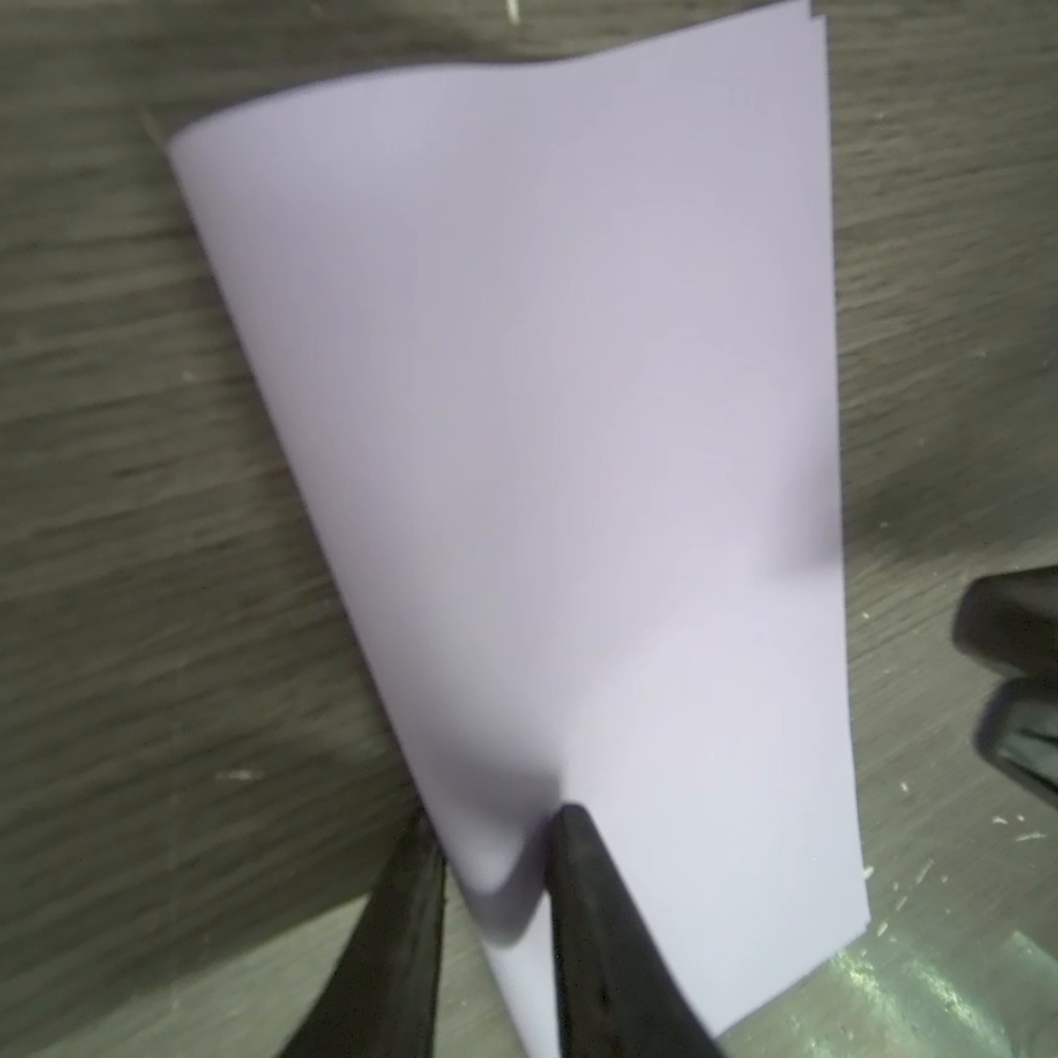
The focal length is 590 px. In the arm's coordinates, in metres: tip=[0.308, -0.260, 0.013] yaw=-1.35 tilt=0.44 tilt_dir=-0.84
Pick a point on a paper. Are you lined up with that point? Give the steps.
Paper: at (521, 258)
Where the gripper would land: (482, 841)
Error right in the picture ≈ 0.004 m
Error up in the picture ≈ 0.083 m
Picture right, in the arm's axes = (cos(yaw), sin(yaw)) = (cos(-1.35), sin(-1.35)) = (0.219, -0.976)
Picture up, in the arm's axes = (-sin(yaw), cos(yaw)) = (0.976, 0.219)
Move = error right · picture right + error up · picture up = 0.004 · (0.219, -0.976) + 0.083 · (0.976, 0.219) = (0.082, 0.014) m
Target = tip + move = (0.308, -0.260) + (0.082, 0.014) = (0.390, -0.246) m
Distance to move = √(0.082² + 0.014²) = 0.083 m
Lined up (within 0.02 m)? 0.083 ≥ 0.02, so no
